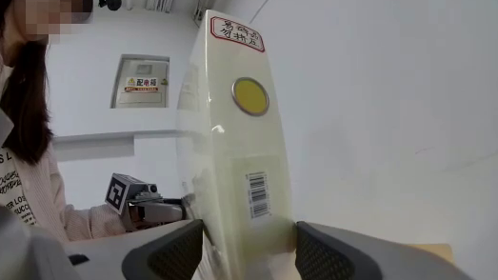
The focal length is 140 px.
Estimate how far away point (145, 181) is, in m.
0.862
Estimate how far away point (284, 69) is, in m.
0.661
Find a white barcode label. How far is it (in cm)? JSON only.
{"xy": [257, 194], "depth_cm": 8.1}
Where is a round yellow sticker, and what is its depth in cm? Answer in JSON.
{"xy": [251, 96], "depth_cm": 8.8}
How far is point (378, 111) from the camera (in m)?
0.364
